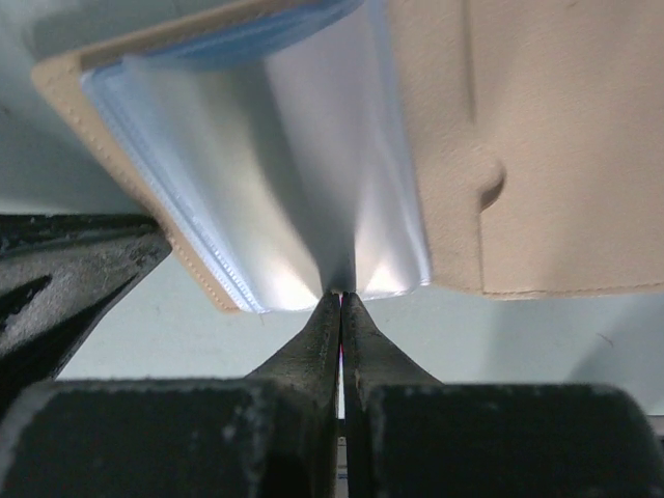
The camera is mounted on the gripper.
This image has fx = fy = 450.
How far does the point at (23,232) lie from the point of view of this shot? Approx. 112 millimetres.
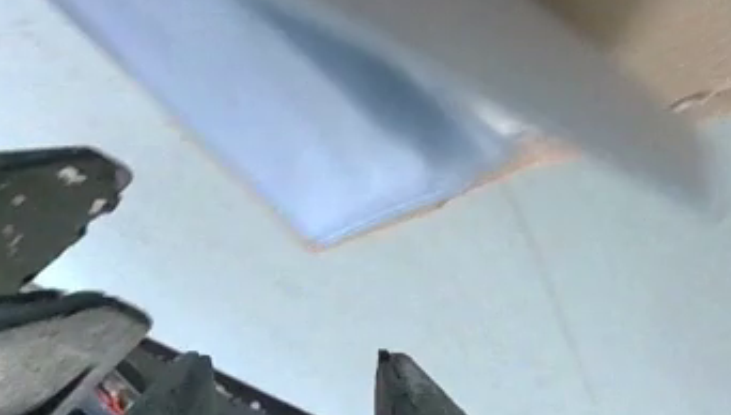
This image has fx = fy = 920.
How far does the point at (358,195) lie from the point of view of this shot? Approx. 163 millimetres.
